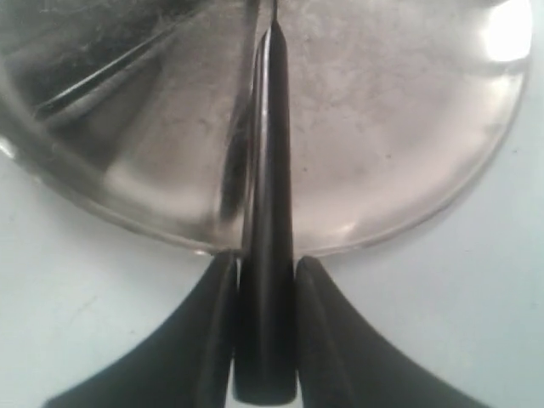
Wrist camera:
Q: What distance separates the spot at pixel column 145, row 32 from the camera?
A: Depth: 163 mm.
Q: Distance of the spot at pixel column 309, row 322 from the lens?
A: That's 93 mm.
Q: Using depth, how far is the spot at pixel column 309, row 322 from the spot at pixel column 422, row 116?
A: approx 131 mm
Q: How far does the camera sit from the spot at pixel column 422, row 116?
A: 191 mm or so.
Q: what depth is the spot at pixel column 535, row 347 at
A: About 179 mm.
